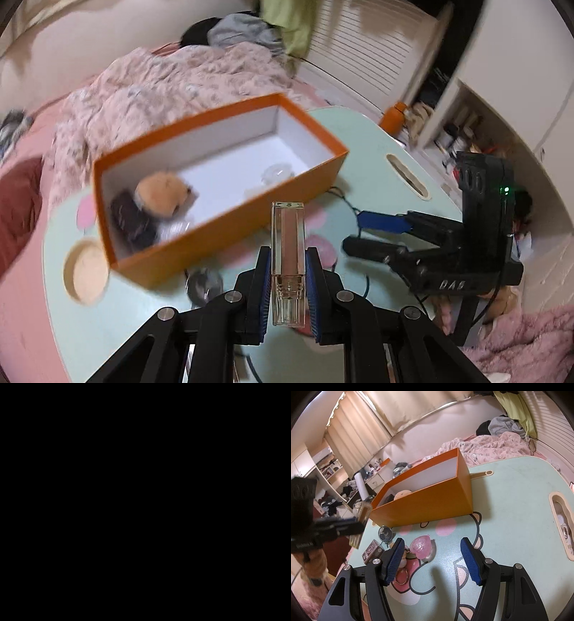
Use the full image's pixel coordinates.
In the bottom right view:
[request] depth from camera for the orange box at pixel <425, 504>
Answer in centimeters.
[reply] 16 centimeters.
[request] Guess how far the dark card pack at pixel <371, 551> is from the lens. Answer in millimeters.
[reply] 195 millimeters.
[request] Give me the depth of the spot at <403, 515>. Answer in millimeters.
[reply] 197 millimeters.
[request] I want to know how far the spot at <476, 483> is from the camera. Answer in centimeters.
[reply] 20 centimeters.
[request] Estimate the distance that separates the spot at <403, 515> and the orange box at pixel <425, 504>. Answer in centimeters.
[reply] 6 centimeters.
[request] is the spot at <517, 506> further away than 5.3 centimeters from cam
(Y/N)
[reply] Y.
